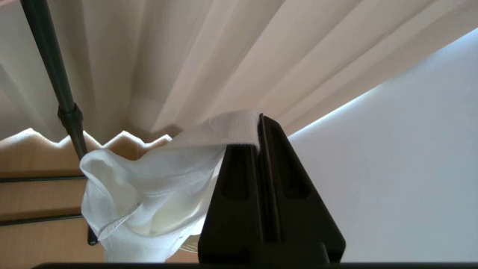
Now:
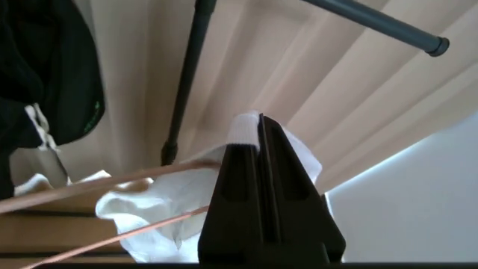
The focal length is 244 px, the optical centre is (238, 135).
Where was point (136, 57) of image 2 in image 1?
out of view
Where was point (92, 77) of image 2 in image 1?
out of view
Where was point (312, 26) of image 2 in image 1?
out of view
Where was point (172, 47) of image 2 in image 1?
out of view
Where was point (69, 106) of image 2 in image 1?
out of view
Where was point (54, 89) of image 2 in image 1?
out of view
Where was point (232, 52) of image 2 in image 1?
out of view
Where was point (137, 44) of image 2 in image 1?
out of view
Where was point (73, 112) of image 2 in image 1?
out of view
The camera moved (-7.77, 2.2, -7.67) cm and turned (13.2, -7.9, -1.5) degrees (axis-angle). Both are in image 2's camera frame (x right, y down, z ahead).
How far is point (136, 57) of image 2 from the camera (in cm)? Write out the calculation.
In image 1: out of view, so can't triangulate
Estimated depth ~ 62.3 cm
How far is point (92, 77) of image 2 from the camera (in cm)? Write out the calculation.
In image 1: out of view, so can't triangulate
Estimated depth ~ 59.5 cm
